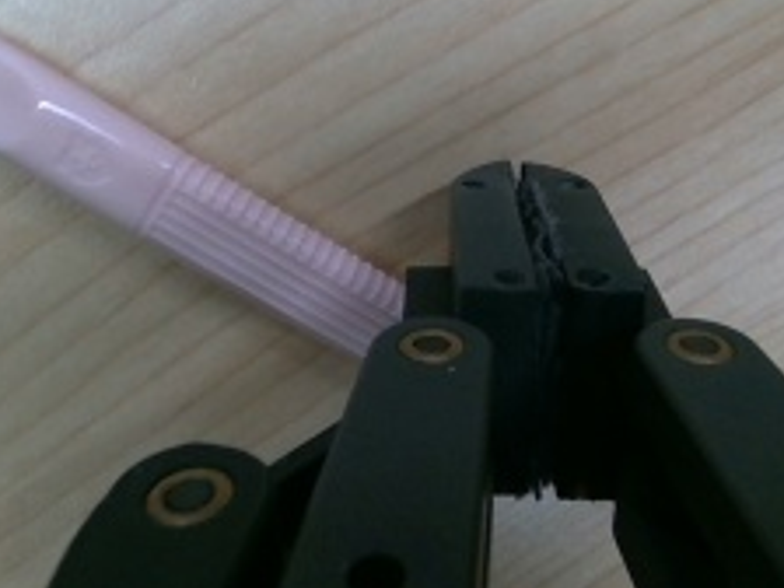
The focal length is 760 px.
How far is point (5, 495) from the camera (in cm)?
10.3
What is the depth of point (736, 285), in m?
0.119
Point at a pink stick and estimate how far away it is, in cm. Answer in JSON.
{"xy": [99, 166], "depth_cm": 9.7}
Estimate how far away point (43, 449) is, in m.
0.103
